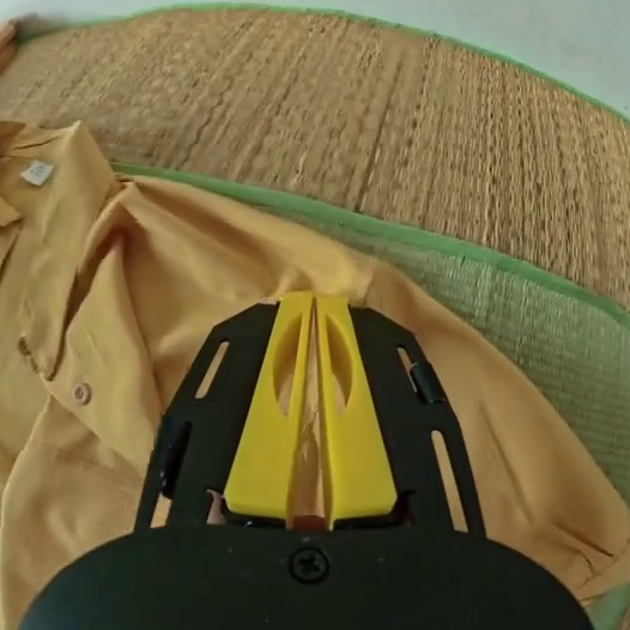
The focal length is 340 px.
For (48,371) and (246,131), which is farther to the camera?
(246,131)

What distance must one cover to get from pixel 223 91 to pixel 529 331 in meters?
0.352

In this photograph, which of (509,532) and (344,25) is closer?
(509,532)

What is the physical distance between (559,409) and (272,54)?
1.412ft

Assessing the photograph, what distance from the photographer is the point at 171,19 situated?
0.335 m

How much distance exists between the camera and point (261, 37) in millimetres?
309

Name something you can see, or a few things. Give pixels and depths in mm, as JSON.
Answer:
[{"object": "green mat", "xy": [558, 321], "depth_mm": 222}, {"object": "woven straw mat", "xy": [450, 117], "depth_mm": 274}]

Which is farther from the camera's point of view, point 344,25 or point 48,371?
point 344,25

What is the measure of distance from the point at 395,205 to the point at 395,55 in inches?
8.10

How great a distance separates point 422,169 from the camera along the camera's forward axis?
0.258 meters

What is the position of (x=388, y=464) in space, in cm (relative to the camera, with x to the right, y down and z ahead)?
(1.6, 3.2, 6.7)

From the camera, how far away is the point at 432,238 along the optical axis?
0.240 metres

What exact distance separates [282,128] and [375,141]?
3.29 inches

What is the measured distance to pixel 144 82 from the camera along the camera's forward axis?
0.301m

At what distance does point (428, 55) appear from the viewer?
299 mm

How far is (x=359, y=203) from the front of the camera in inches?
9.89

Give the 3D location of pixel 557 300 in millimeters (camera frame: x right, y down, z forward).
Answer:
(192, -10, 226)

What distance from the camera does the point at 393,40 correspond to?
30.6 centimetres
